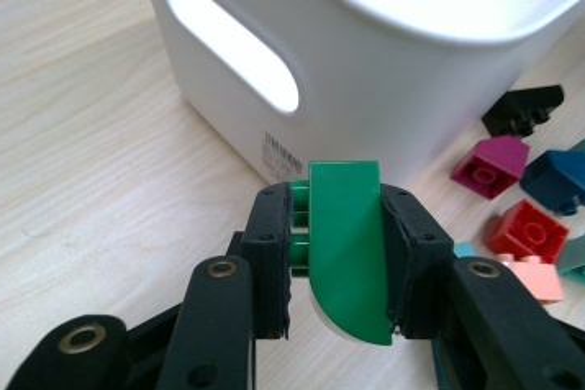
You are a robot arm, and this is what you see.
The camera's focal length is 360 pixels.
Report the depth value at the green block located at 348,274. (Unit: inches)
3.6 inches
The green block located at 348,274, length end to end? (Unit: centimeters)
4.8 centimeters
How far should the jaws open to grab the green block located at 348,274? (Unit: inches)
0.8 inches
